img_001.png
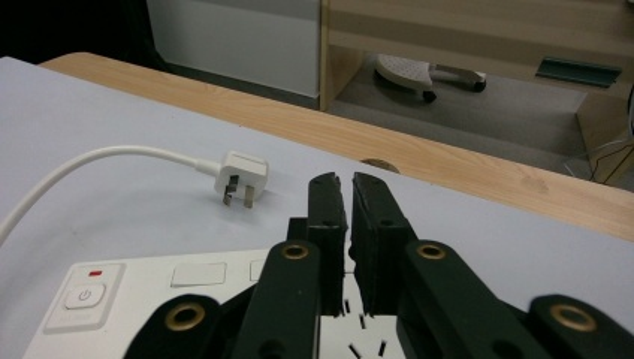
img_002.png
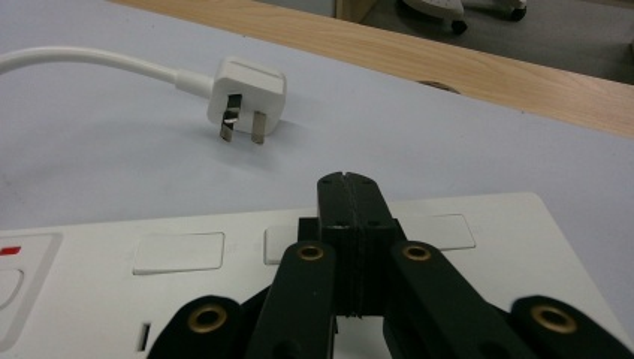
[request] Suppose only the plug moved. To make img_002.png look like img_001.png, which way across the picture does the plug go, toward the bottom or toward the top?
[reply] toward the bottom
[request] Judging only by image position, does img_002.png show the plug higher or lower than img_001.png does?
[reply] higher
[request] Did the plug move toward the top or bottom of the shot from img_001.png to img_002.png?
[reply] top
